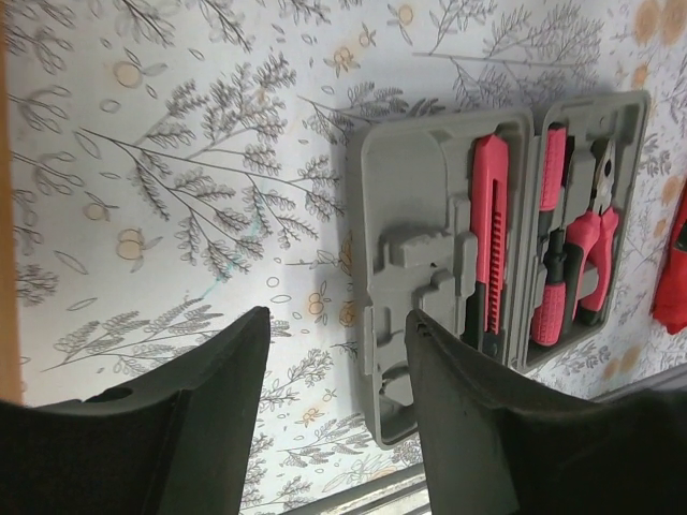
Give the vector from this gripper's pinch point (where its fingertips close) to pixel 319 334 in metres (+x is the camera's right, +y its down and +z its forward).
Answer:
(-0.011, 0.023, 0.092)

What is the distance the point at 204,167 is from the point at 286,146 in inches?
1.55

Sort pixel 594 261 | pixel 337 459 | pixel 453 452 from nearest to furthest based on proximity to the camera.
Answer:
pixel 453 452 < pixel 337 459 < pixel 594 261

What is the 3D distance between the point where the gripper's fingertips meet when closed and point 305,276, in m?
0.078

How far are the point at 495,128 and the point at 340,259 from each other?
114 millimetres

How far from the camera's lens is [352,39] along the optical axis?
197 mm

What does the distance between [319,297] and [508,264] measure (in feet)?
0.435

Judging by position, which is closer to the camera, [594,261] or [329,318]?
[329,318]

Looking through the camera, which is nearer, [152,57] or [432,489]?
[432,489]

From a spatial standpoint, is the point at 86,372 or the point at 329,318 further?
the point at 329,318

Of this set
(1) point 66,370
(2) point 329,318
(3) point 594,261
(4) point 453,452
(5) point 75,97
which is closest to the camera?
(4) point 453,452

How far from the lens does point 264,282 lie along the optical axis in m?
0.213

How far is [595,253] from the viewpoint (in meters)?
0.335

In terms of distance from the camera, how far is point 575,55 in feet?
0.916

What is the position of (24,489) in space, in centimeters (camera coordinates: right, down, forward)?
(-3.2, 2.2, 4.1)

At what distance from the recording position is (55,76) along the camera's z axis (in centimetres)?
14.6

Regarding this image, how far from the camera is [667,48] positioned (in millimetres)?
331

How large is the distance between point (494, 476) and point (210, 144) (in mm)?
165

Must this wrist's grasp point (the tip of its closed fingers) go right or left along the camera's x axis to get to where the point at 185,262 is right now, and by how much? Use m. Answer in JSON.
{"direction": "left", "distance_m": 0.069}

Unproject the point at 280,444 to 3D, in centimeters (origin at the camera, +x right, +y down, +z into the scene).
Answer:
(-3.9, 11.1, 25.3)

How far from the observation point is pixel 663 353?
54.1 cm

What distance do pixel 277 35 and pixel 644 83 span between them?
31.2 cm

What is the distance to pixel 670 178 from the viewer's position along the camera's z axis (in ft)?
1.315

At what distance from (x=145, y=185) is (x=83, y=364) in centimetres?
8.3

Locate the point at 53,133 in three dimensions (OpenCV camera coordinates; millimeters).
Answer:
(-107, -47, 151)

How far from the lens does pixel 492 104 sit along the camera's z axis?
25.5 cm

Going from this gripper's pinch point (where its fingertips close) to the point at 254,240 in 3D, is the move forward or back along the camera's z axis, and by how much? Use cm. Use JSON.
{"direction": "forward", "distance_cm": 5.4}
